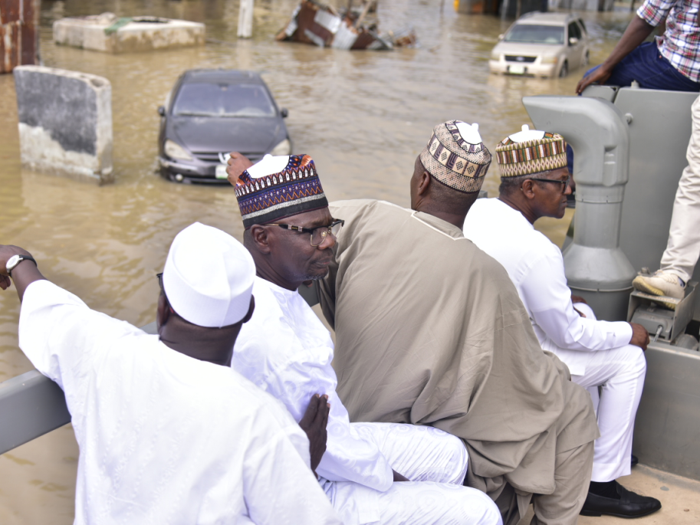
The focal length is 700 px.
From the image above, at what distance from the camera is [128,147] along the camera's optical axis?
41.3ft

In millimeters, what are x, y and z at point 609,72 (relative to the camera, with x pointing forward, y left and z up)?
(4128, -1525, 1119)

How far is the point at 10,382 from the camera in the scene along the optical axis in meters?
1.96

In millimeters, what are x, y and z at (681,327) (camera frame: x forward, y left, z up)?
(3796, -1796, -353)

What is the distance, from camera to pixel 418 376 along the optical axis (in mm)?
2484

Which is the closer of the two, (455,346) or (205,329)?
(205,329)

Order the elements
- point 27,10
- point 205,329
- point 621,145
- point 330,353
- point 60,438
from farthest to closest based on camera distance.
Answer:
point 27,10, point 60,438, point 621,145, point 330,353, point 205,329

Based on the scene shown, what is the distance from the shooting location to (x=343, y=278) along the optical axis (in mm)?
2672

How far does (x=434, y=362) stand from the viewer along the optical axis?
8.07ft

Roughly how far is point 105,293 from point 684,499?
5.59m

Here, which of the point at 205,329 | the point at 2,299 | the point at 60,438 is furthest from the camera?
the point at 2,299

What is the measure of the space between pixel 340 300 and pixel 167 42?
22.0m

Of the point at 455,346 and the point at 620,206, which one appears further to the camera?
the point at 620,206

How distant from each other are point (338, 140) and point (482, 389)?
38.6 feet

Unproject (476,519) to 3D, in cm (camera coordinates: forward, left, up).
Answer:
(224, -40, -82)

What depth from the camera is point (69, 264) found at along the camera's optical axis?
25.2 feet

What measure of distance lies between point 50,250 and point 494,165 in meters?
7.82

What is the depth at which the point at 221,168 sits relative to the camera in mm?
10196

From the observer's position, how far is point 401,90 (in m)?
18.8

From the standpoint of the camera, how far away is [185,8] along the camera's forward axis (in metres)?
33.3

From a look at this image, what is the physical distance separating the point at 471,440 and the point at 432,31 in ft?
102

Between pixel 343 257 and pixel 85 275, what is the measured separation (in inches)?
217

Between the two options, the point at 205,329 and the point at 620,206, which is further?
the point at 620,206
